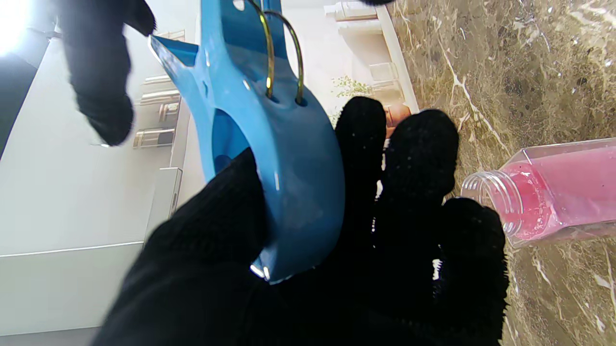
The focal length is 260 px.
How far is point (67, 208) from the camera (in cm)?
67.2
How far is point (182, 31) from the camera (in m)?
0.84
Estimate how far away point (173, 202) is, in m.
0.66
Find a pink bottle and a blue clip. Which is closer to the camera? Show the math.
Pink bottle: at (548, 192), depth ≈ 16.5 cm
Blue clip: at (255, 109), depth ≈ 8.4 cm
Compare the depths: 8.4 < 16.5
Closer to the camera: blue clip
